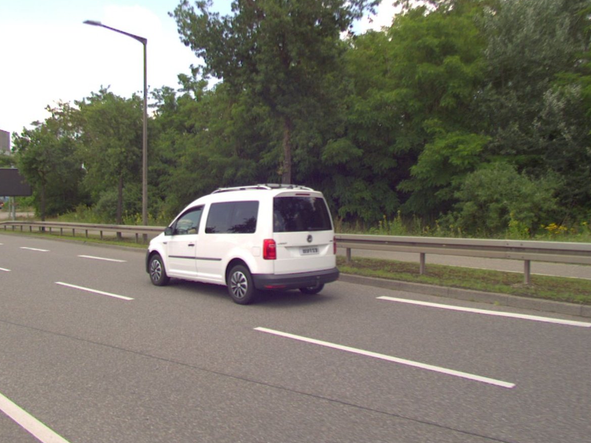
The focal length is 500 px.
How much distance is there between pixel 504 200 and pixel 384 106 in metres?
6.88

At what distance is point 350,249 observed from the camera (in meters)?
6.95

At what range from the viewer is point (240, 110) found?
2189 centimetres

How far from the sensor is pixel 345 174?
24620mm

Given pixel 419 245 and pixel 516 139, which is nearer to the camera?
pixel 419 245

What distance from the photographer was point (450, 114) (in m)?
20.9

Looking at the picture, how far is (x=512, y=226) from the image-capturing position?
1690 cm

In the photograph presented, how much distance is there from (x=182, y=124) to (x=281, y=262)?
3025cm

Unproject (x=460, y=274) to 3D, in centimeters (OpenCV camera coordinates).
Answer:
(327, 104, 1054)

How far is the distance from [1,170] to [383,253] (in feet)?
134

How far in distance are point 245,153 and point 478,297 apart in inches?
687

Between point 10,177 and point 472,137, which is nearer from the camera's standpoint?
point 472,137

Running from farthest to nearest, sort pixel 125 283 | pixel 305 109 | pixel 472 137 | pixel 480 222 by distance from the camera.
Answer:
1. pixel 472 137
2. pixel 480 222
3. pixel 305 109
4. pixel 125 283

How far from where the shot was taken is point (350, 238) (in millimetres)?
6932

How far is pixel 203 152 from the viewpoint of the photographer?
955 inches

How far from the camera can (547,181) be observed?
1816 centimetres

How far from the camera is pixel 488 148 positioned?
19613mm

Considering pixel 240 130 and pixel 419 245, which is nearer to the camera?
pixel 419 245

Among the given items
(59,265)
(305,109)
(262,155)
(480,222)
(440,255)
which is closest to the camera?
(440,255)

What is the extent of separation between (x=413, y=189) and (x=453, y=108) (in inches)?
144

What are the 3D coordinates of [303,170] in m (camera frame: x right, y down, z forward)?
(0.31, -2.16, 21.78)

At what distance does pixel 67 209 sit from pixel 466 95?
5053cm

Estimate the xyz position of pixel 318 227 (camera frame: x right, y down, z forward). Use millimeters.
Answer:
(301, 70, 6811)
